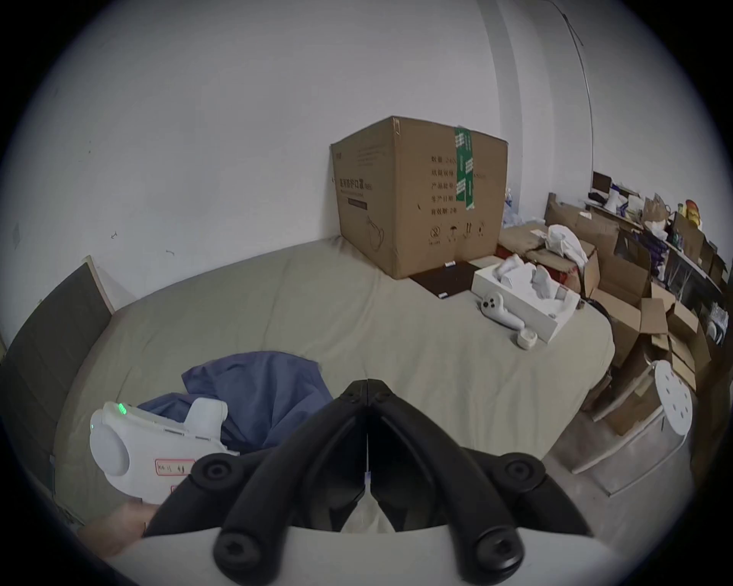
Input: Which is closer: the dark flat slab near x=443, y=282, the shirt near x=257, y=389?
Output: shirt
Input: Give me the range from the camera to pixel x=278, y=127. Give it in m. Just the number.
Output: 0.764
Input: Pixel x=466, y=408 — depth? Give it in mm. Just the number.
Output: 303
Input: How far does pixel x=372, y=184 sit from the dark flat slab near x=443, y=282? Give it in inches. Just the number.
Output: 15.4
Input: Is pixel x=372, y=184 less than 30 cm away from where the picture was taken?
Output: Nope.
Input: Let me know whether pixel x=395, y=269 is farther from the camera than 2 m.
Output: Nope.
